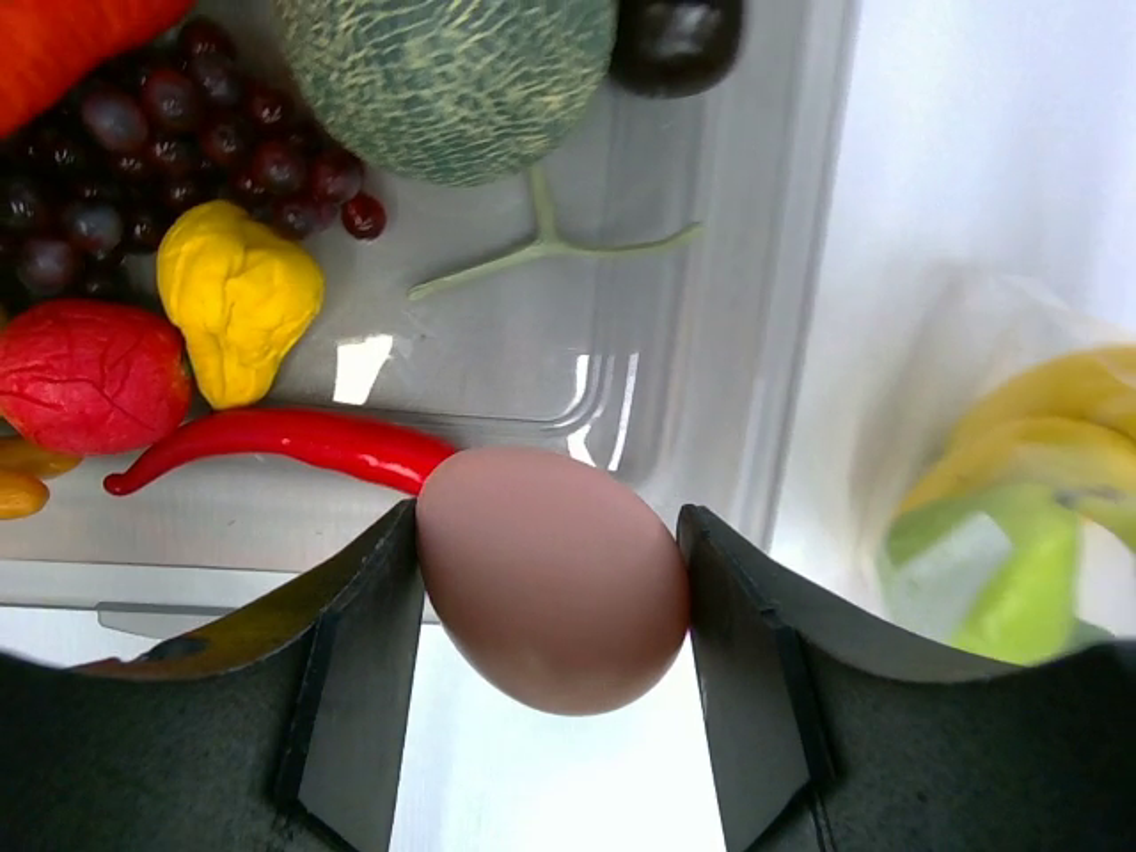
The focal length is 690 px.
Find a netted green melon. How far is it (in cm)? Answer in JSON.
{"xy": [451, 93], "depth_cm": 21.2}
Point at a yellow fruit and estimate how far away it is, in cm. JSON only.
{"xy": [1048, 451], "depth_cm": 25.7}
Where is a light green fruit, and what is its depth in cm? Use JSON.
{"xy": [1019, 616], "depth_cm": 25.5}
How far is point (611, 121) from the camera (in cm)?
32.1
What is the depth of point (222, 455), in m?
0.329
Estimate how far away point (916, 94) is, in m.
0.334
